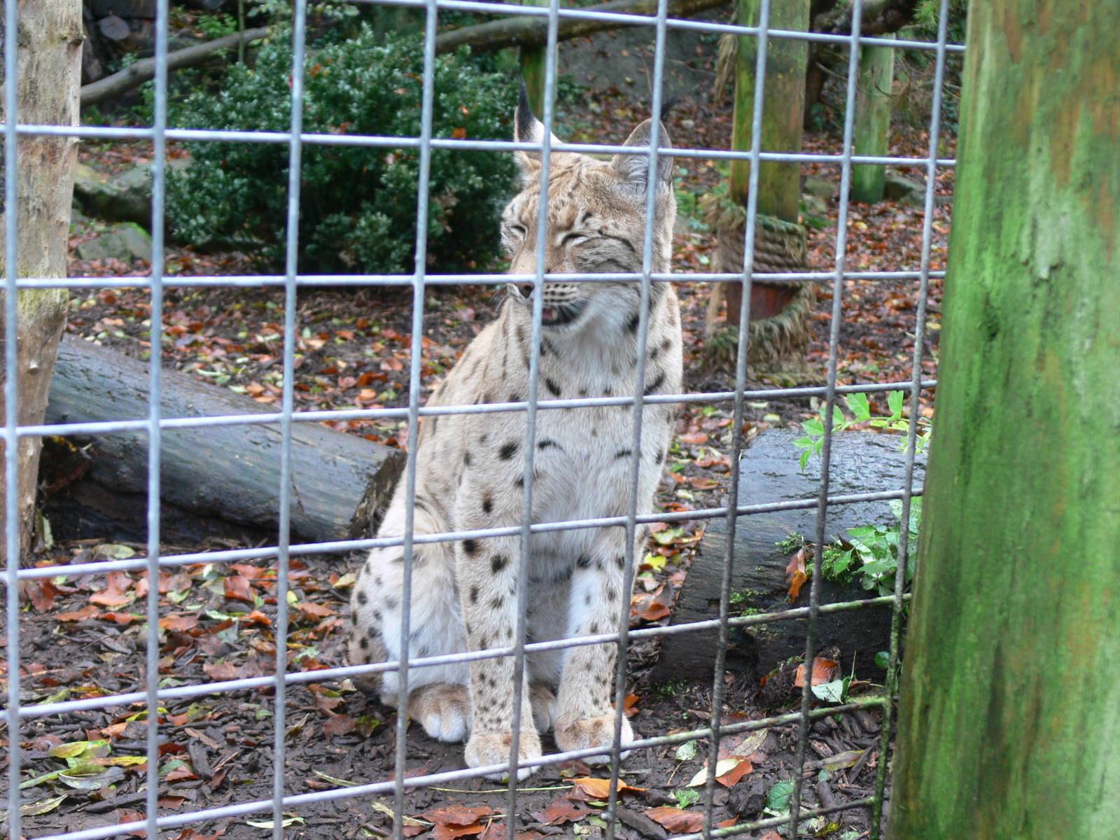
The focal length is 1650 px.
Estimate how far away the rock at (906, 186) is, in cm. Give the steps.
Edge pixels: (884, 188), (925, 188)
True span: about 23.0 cm
Apparent span = 925 - 884 = 41 px
Distance = focal length * true span / apparent span = 1650 * 23.0 / 41 = 925.6 cm
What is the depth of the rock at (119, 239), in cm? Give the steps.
Edge pixels: (77, 247), (151, 247)
True span: about 28.5 cm
Apparent span = 151 - 77 = 74 px
Distance = focal length * true span / apparent span = 1650 * 28.5 / 74 = 635.5 cm
